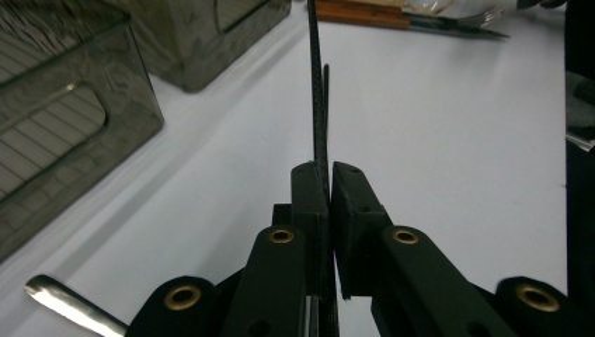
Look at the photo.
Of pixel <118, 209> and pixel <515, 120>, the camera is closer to pixel <118, 209>.
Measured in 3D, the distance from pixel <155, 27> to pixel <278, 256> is 187 mm.
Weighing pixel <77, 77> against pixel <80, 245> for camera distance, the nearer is pixel <77, 77>.
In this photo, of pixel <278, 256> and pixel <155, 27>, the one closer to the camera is pixel <278, 256>.
